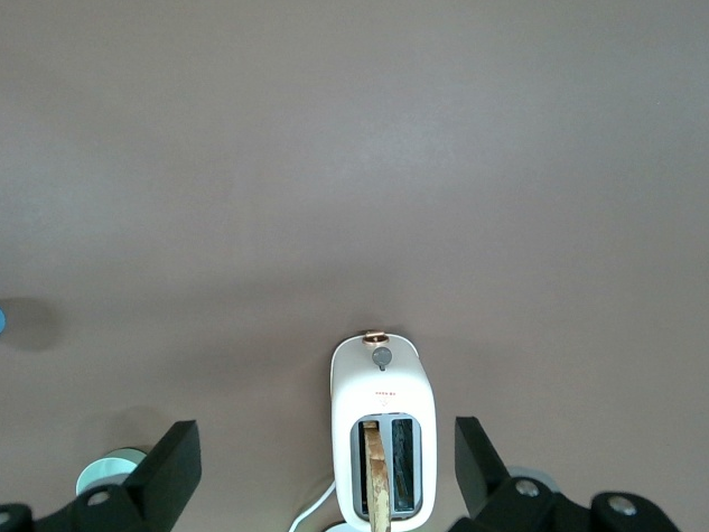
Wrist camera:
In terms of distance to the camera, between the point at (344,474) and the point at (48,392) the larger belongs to the point at (48,392).
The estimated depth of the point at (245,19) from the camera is sixty-one centimetres.
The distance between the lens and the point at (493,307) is sixty-eight centimetres.
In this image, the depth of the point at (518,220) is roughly sixty-six centimetres.
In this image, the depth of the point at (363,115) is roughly sixty-three centimetres.
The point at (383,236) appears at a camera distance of sixty-six centimetres.
